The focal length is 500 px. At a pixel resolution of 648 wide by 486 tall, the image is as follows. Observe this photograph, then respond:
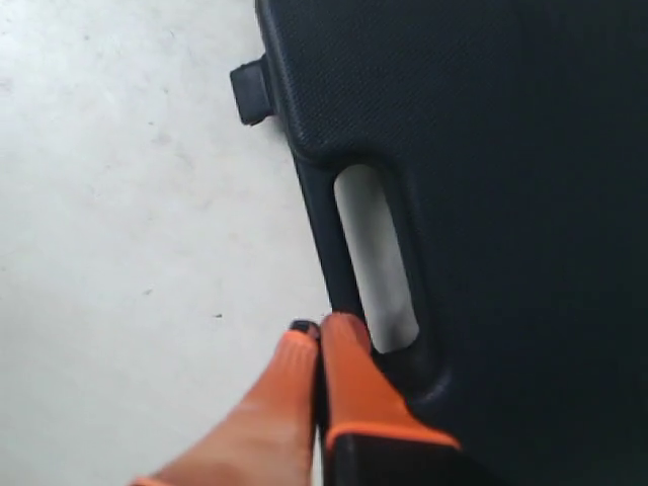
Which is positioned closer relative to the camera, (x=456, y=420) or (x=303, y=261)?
(x=456, y=420)

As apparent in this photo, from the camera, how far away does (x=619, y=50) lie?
0.198 metres

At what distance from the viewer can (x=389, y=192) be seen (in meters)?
0.203

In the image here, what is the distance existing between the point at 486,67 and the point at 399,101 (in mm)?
36

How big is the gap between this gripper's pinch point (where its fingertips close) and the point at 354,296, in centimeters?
9.0

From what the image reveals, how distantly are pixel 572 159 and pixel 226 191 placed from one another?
160 millimetres

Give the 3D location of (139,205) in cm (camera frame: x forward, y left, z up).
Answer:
(26.0, 9.5, 0.9)

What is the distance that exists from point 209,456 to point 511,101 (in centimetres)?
17.5

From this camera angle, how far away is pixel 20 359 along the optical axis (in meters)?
0.271

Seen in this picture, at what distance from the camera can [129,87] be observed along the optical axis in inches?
10.06

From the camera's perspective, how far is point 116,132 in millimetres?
258

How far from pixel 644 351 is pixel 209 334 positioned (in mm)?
200

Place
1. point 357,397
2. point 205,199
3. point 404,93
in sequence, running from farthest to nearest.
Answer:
point 205,199 > point 404,93 > point 357,397

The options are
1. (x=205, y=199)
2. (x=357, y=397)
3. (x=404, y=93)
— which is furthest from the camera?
(x=205, y=199)

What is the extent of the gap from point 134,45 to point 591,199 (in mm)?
223

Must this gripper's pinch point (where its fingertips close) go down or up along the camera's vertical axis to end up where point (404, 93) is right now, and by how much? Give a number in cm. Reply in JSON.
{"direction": "up", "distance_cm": 8.2}

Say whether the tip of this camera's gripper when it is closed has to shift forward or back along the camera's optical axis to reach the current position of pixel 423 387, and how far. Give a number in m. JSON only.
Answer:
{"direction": "forward", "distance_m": 0.080}

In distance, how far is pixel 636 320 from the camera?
0.201m

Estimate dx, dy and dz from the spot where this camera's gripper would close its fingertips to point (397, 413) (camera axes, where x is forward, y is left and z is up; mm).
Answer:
(-43, -12, 2)

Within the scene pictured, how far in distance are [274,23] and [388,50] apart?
0.045m

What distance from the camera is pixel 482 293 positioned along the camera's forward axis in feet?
0.645

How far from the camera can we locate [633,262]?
0.655 feet

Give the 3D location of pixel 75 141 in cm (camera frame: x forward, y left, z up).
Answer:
(25.9, 12.7, 4.2)

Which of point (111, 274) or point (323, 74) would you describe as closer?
point (323, 74)

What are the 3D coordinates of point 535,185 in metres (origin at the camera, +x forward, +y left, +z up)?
(0.196, -0.083, 0.014)

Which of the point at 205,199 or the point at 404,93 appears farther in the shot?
the point at 205,199

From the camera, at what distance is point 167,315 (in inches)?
10.44
